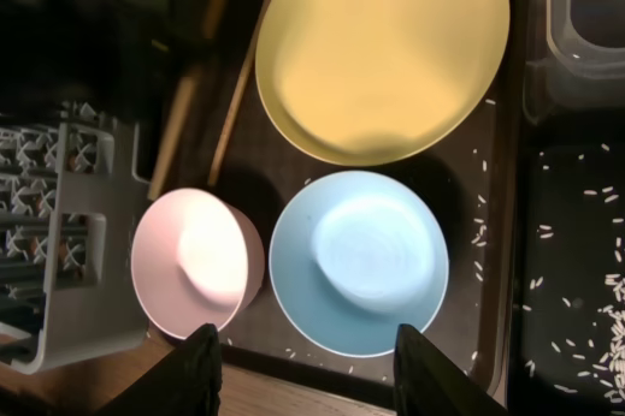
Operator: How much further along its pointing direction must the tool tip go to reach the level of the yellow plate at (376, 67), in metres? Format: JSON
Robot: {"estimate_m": 0.244}
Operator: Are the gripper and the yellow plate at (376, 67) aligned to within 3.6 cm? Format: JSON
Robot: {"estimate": false}
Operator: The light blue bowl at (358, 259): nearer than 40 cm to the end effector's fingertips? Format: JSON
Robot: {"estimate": true}
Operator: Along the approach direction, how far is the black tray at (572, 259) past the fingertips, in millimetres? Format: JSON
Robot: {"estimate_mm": 137}
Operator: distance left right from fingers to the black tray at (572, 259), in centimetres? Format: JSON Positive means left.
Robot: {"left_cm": -16.7}
